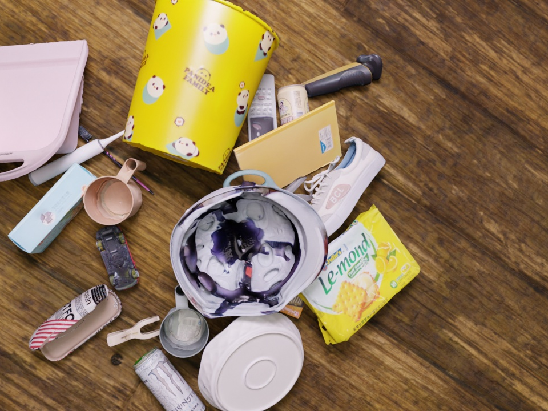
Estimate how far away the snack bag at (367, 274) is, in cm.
99.6
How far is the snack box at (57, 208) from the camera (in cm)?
93.6
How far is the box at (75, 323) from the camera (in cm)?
93.7
